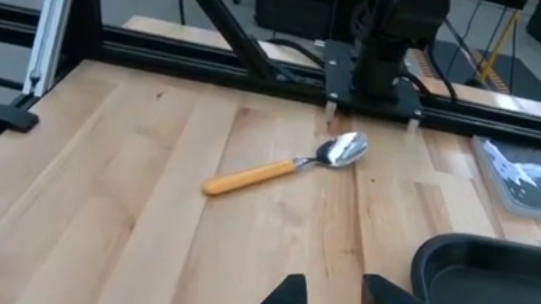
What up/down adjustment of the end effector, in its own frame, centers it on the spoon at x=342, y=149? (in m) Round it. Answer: Down: 0.05 m.
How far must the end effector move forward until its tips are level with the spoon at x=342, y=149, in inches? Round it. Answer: 14 in.
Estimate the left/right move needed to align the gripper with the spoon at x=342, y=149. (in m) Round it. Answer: Right: 0.03 m.
